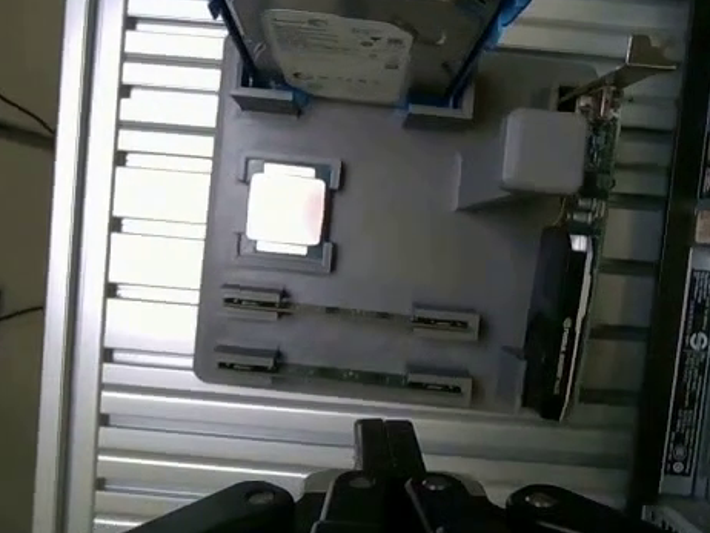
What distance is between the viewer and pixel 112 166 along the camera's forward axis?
1.172 ft

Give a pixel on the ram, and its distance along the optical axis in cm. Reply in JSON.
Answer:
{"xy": [346, 374], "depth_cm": 35.4}

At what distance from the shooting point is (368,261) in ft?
1.15

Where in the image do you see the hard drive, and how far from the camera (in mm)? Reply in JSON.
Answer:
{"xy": [354, 28], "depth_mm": 236}

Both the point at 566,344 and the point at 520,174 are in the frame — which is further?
the point at 566,344

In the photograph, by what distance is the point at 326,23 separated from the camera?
0.767ft

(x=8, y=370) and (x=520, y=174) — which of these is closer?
(x=520, y=174)

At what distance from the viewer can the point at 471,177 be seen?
12.57 inches

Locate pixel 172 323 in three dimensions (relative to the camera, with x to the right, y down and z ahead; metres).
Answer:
(-0.110, 0.034, 0.361)

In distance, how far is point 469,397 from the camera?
0.34 metres

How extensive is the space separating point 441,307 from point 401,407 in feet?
0.21

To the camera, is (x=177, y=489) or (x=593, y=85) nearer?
(x=593, y=85)

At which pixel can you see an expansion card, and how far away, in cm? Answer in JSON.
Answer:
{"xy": [561, 304], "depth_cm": 28.3}

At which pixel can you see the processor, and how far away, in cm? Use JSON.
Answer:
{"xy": [288, 208], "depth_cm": 33.6}

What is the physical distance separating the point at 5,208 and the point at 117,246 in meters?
1.00

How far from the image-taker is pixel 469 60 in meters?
0.26

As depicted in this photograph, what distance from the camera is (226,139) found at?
1.144 feet

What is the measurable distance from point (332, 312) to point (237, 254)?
0.210 ft

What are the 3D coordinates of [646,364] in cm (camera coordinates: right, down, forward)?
(16.8, 5.7, 35.1)

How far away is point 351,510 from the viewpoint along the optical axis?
0.10m

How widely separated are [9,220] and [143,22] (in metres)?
1.01
